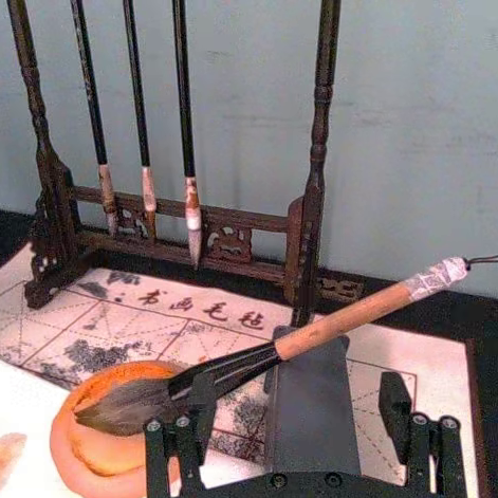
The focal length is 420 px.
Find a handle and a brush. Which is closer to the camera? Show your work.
Handle: pixel (448, 272), depth ~ 22.2 cm
Brush: pixel (134, 402), depth ~ 27.4 cm
Compare the depths: 22.2 < 27.4
Closer: handle
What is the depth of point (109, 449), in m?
0.251
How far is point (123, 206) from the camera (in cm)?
37.4
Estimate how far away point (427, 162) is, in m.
0.401
